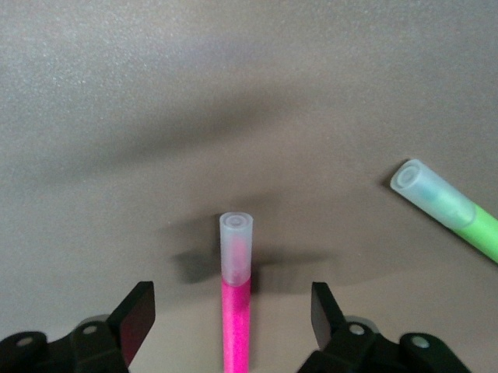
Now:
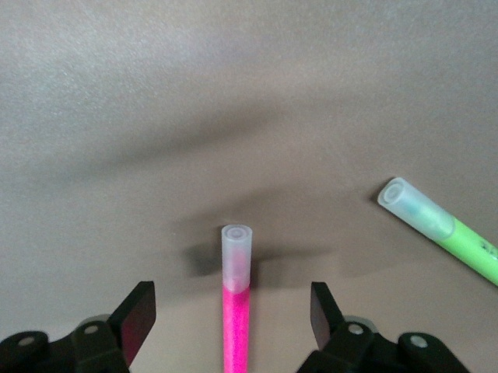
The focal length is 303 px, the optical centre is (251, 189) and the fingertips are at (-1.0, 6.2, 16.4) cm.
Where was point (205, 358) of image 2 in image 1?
[204, 358]
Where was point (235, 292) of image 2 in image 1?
[235, 284]
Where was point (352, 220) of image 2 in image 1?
[362, 208]
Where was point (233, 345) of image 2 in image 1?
[234, 340]
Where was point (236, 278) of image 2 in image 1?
[236, 270]
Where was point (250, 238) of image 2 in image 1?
[250, 227]
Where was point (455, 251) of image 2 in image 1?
[475, 241]
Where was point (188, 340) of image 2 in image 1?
[187, 343]
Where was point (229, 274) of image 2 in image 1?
[228, 266]
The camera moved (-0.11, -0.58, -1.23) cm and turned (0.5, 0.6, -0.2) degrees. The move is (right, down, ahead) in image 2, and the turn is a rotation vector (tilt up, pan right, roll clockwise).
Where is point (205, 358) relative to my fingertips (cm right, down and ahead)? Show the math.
In image 1: (204, 358)
Lens distortion: small
With the camera's turn undone = (204, 358) rotated by (-0.5, -0.6, 0.2) degrees = (200, 362)
Shift in x = 200 - 205 = -5 px, too small to triangulate
Estimated depth ~ 21.2 cm
Right of the camera ~ -3.3 cm
Down from the camera ~ 12.0 cm
Offset = (right, down, depth) - fingertips = (-3.3, 12.0, 21.2) - (-1.0, 6.2, 16.4) = (-2.3, 5.8, 4.8) cm
If I closed now, would that point be between the fingertips? no
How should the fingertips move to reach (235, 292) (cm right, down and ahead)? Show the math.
In image 1: (235, 284)
Lens distortion: small
With the camera's turn undone = (235, 284) rotated by (-0.5, -0.6, 0.2) degrees = (231, 287)
Shift in y = 287 - 292 = -5 px, too small to triangulate
Estimated depth ~ 16.6 cm
Right of the camera = (x - centre x) * depth / focal length = (235 - 251) * 16.6 / 303 = -0.9 cm
Down from the camera = (y - centre y) * depth / focal length = (292 - 189) * 16.6 / 303 = 5.6 cm
Offset = (right, down, depth) - fingertips = (-0.9, 5.6, 16.6) - (-1.0, 6.2, 16.4) = (0.1, -0.6, 0.2) cm
If I closed now, would that point be between the fingertips? yes
